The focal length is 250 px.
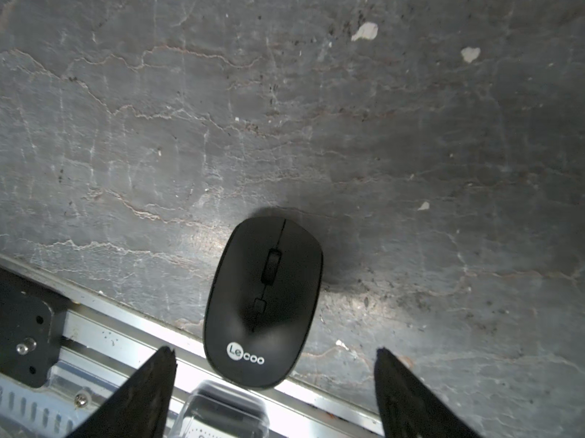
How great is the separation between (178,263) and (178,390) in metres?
0.089

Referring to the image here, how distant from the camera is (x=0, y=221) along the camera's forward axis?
163 mm

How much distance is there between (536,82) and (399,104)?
0.062 m

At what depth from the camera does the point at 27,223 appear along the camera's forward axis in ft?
0.529

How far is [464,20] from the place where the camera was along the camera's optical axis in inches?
4.91

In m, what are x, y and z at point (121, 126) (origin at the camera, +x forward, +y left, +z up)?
(0.145, 0.106, 0.053)

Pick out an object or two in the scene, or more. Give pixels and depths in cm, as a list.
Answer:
- black mouse (263, 301): 12.6 cm

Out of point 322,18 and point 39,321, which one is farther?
point 39,321

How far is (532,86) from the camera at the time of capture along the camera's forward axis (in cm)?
12.7

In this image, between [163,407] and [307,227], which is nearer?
[163,407]

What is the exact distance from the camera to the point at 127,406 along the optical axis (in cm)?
6.3

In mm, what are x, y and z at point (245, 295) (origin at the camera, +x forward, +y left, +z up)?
(127, 25, -37)

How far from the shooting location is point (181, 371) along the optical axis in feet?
0.555

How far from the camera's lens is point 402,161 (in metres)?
0.137

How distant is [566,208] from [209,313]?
19.2 cm

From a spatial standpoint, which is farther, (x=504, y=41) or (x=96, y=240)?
(x=96, y=240)

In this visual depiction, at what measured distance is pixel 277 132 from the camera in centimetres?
13.9

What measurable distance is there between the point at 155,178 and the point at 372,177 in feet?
0.427
